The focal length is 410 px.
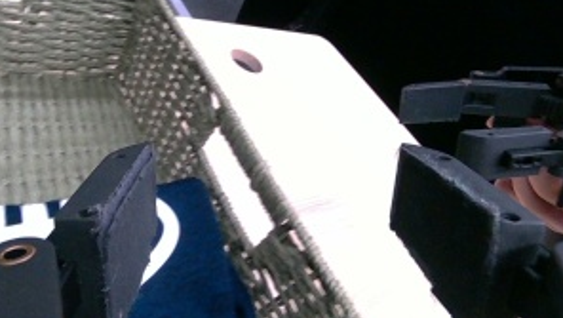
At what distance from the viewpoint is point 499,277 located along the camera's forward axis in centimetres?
7.4

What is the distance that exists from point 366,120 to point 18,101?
461 mm

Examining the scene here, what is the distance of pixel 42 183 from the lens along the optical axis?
0.920 ft

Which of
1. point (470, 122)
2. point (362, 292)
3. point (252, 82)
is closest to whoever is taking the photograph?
point (362, 292)

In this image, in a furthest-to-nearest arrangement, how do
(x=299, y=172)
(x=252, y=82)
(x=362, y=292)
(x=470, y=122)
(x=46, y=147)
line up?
(x=470, y=122) > (x=252, y=82) > (x=299, y=172) > (x=362, y=292) > (x=46, y=147)

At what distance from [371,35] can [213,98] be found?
139.2 centimetres

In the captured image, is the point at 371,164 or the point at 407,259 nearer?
the point at 407,259

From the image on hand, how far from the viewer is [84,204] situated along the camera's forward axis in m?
0.070

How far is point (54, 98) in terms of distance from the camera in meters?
0.333

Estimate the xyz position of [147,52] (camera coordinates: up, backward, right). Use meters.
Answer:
(0.088, -0.329, -0.111)

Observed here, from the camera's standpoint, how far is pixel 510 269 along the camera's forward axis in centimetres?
7.4

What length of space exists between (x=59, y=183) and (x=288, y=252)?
0.178 metres

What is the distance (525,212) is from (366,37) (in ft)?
5.239

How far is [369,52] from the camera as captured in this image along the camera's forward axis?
5.130 feet

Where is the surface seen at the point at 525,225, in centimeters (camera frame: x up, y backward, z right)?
(-1.1, -7.1, 3.9)

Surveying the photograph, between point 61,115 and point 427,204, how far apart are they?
321 millimetres

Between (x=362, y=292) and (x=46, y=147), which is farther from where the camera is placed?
(x=362, y=292)

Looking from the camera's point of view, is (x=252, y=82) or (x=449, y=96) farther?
(x=252, y=82)

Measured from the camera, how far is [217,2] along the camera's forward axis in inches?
84.72

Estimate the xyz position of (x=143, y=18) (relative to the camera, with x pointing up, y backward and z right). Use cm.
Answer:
(11.6, -32.6, -11.3)

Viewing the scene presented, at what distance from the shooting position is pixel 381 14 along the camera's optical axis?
1.537m

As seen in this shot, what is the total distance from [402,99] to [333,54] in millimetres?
488

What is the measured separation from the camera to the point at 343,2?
5.403ft
